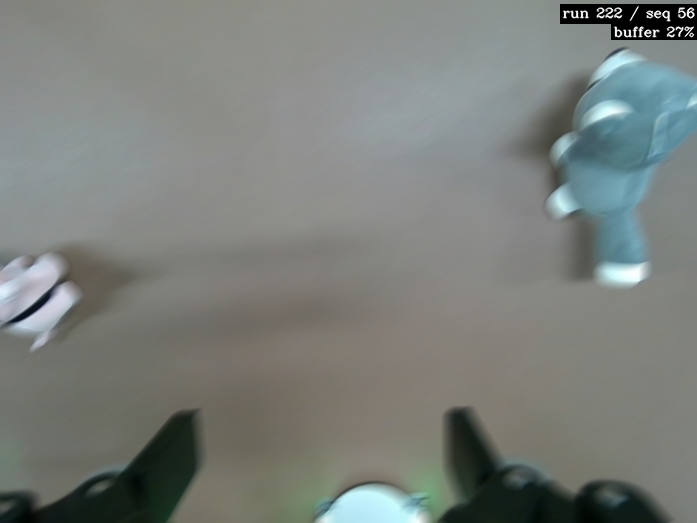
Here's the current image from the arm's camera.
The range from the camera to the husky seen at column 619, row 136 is 452 millimetres.
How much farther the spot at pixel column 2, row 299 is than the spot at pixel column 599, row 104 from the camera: 91 millimetres.
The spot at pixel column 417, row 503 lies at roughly 732 millimetres from the camera.
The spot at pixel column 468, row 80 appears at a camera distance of 582 millimetres.
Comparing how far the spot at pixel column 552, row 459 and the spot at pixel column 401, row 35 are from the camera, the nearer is the spot at pixel column 401, row 35.
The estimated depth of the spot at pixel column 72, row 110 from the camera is 613 millimetres.
